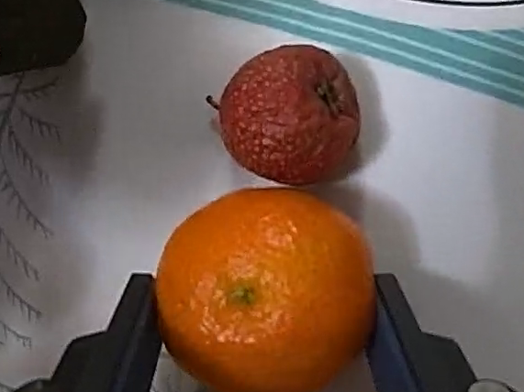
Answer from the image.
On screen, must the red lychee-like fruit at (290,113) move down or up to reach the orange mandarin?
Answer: Down.
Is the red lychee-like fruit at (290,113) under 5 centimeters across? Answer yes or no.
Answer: Yes.
